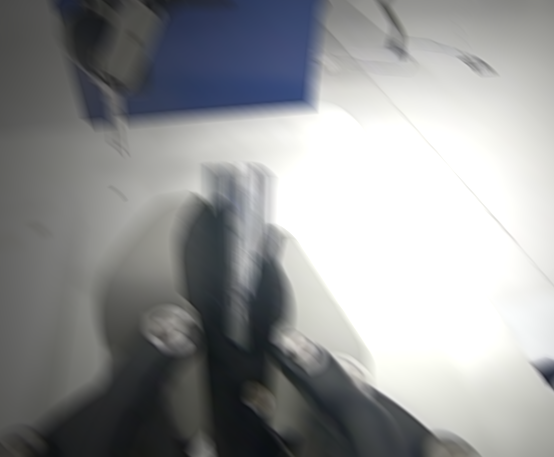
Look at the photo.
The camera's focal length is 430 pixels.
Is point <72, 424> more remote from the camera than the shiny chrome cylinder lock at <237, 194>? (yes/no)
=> No.
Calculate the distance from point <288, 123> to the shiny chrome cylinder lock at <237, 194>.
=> The segment joining point <288, 123> and the shiny chrome cylinder lock at <237, 194> has a length of 22.5 inches.
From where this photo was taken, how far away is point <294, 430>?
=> The photo places point <294, 430> at a depth of 3.4 inches.
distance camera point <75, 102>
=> From the viewpoint of this photo, point <75, 102> is 80.0 inches away.
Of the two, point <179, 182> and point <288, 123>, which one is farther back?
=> Between point <179, 182> and point <288, 123>, the more distant from the lens is point <288, 123>.
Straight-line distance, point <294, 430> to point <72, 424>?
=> The estimated distance from point <72, 424> to point <294, 430> is 1.7 inches.
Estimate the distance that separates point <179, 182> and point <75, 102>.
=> The segment joining point <179, 182> and point <75, 102> has a length of 71.8 inches.
